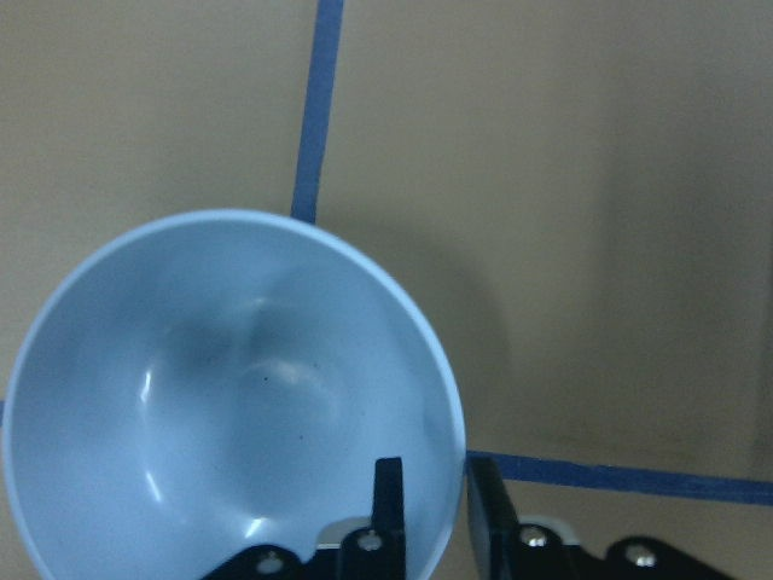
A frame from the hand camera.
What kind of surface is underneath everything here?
A plain tan surface with blue lines

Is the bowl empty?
Yes, it looks empty.

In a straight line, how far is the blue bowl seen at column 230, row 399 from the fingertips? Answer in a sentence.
The Euclidean distance from the gripper fingertips to the blue bowl seen at column 230, row 399 is 3 inches.

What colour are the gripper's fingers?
The gripper's fingers are black.

